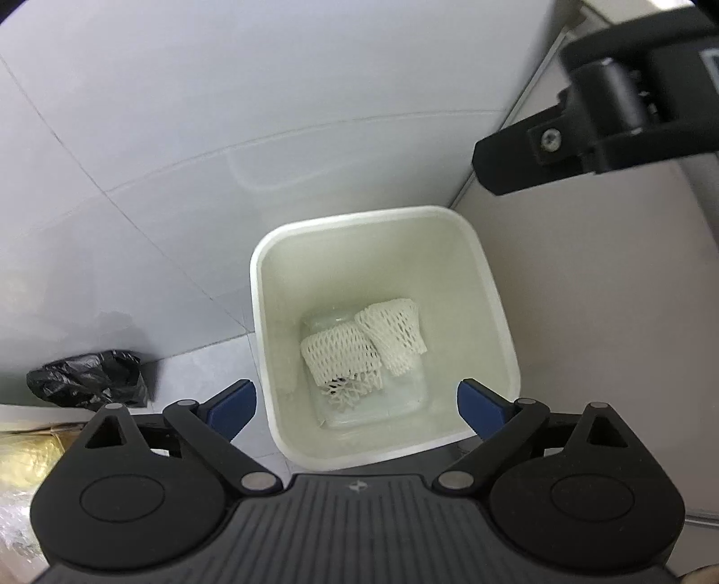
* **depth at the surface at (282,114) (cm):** 19.5
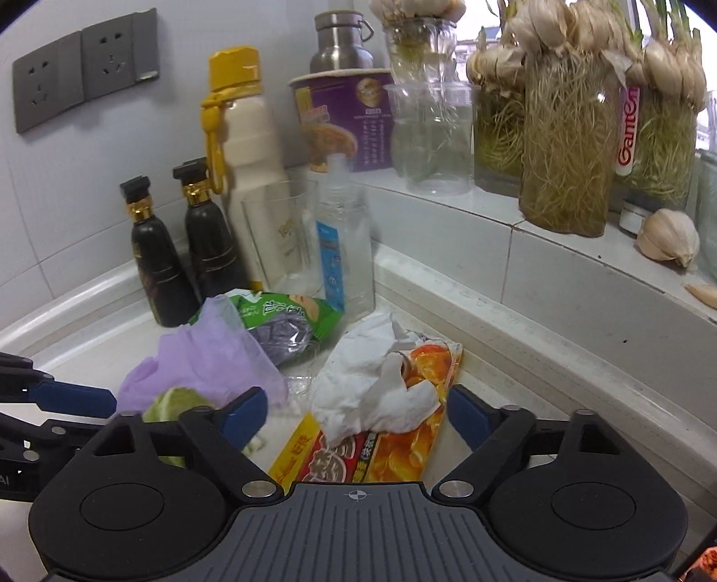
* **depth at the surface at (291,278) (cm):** 33.6
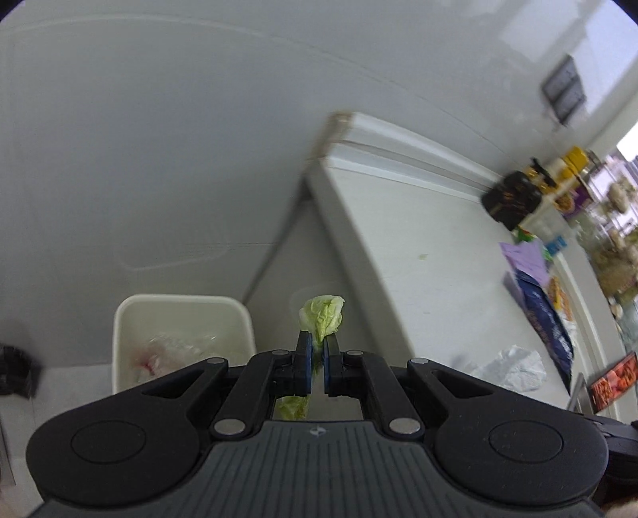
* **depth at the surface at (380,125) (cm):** 29.7
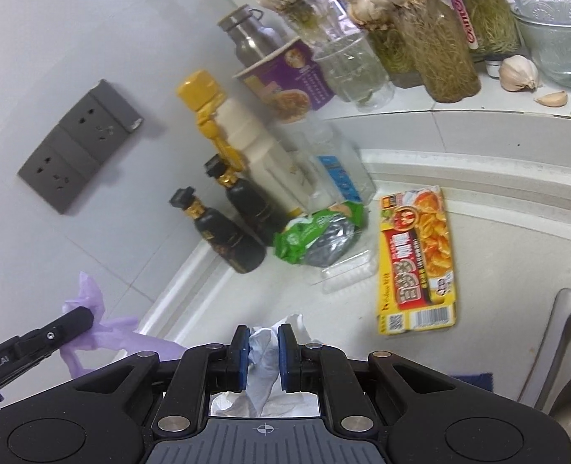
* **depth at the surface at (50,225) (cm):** 33.2
